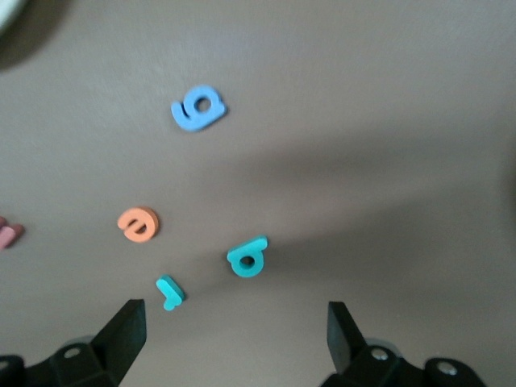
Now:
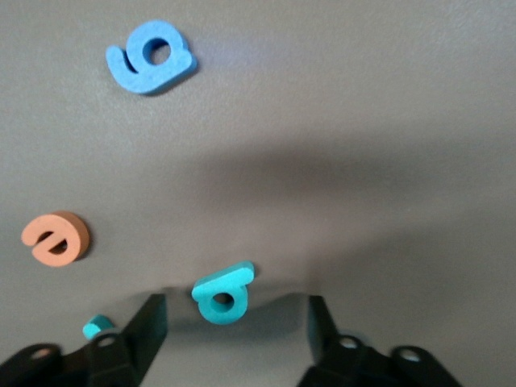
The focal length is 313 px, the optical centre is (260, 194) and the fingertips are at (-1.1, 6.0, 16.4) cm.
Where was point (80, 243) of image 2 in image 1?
[154, 226]
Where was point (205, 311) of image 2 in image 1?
[236, 269]
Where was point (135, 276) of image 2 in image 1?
[188, 247]
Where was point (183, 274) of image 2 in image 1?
[220, 244]
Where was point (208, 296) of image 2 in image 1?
[237, 259]
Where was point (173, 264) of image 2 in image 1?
[213, 238]
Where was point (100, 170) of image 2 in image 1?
[165, 178]
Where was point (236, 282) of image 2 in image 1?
[255, 249]
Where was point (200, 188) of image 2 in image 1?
[231, 186]
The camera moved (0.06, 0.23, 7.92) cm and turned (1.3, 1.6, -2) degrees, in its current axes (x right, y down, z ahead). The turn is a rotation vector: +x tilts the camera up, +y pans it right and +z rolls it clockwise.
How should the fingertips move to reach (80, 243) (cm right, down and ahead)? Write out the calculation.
Match in image 1: (154, 226)
Lens distortion: small
With the camera's turn undone = (154, 226) rotated by (-1.3, -1.6, 2) degrees = (143, 230)
Parallax in x = 143 − 80 = 63 px
Pixels from centre = 143 − 260 = -117 px
Depth = (focal length × move right − pixels from centre × move ahead) / parallax = (313 × 0.06 − (-117) × 7.92) / 63 = (18.78 − (-926.64)) / 63 = 945.42 / 63 = 15.0 cm
Right of the camera = (x − centre x) × depth / focal length = (80 − 260) × 15.0 / 313 = -8.6 cm
Down from the camera = (y − centre y) × depth / focal length = (243 − 194) × 15.0 / 313 = 2.3 cm
Offset = (right, down, depth) − fingertips = (-8.6, 2.3, 15.0) − (-1.1, 6.0, 16.4) = (-7.5, -3.7, -1.4) cm
Between the fingers? no
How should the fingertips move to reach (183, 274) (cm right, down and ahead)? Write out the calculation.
Match in image 1: (220, 244)
Lens distortion: small
With the camera's turn undone = (220, 244) rotated by (-1.3, -1.6, 2) degrees = (209, 250)
Parallax in x = 209 − 183 = 26 px
Pixels from centre = 209 − 260 = -51 px
Depth = (focal length × move right − pixels from centre × move ahead) / parallax = (313 × 0.06 − (-51) × 7.92) / 26 = (18.78 − (-403.92)) / 26 = 422.7 / 26 = 16.3 cm
Right of the camera = (x − centre x) × depth / focal length = (183 − 260) × 16.3 / 313 = -4.0 cm
Down from the camera = (y − centre y) × depth / focal length = (274 − 194) × 16.3 / 313 = 4.2 cm
Offset = (right, down, depth) − fingertips = (-4.0, 4.2, 16.3) − (-1.1, 6.0, 16.4) = (-2.9, -1.8, -0.1) cm
Between the fingers? no
